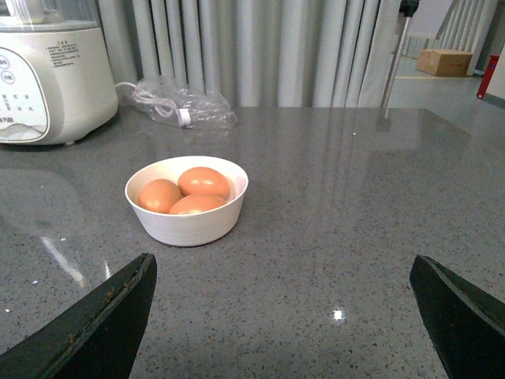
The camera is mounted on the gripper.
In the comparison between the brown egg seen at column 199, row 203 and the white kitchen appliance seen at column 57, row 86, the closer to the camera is the brown egg.
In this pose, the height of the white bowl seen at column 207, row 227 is 1.8 in.
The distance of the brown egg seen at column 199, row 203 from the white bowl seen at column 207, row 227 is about 0.9 in.
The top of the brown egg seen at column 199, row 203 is 1.7 in above the table.
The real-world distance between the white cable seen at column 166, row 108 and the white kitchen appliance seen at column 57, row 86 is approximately 7.8 in.
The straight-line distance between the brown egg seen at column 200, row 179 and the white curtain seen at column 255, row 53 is 17.5 in.
